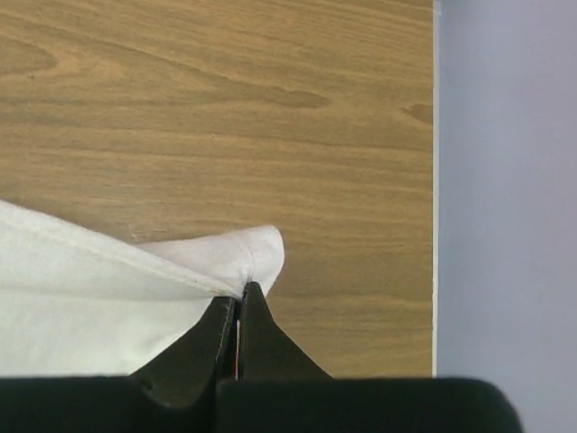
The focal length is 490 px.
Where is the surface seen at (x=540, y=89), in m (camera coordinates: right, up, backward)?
(0.143, 0.072, -0.286)

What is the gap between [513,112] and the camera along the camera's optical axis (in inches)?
11.75

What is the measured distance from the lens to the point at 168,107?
226 millimetres

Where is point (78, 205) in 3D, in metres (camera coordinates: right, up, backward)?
(-0.090, 0.005, -0.204)

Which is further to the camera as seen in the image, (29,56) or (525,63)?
(525,63)

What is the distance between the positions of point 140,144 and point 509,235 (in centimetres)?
21.5

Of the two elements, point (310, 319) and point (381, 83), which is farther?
point (381, 83)

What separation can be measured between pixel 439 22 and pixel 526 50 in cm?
5.8

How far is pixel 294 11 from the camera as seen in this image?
0.858 ft

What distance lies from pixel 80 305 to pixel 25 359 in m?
0.027

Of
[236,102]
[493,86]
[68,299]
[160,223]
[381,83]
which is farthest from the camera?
[493,86]

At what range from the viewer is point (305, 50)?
26.2 cm

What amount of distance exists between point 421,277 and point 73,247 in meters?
0.186

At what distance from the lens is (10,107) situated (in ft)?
0.643

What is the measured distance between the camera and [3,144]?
0.193 m

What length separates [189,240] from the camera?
0.212 m

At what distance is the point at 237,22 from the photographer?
0.808 feet

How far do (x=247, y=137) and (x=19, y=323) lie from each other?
131 millimetres

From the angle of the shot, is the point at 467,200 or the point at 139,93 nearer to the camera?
the point at 139,93

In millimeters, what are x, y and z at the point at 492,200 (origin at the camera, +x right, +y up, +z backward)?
(122, 10, -300)

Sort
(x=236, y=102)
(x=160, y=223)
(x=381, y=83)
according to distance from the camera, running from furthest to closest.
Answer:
1. (x=381, y=83)
2. (x=236, y=102)
3. (x=160, y=223)

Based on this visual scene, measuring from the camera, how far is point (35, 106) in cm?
20.0

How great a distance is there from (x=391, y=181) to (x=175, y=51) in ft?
0.440
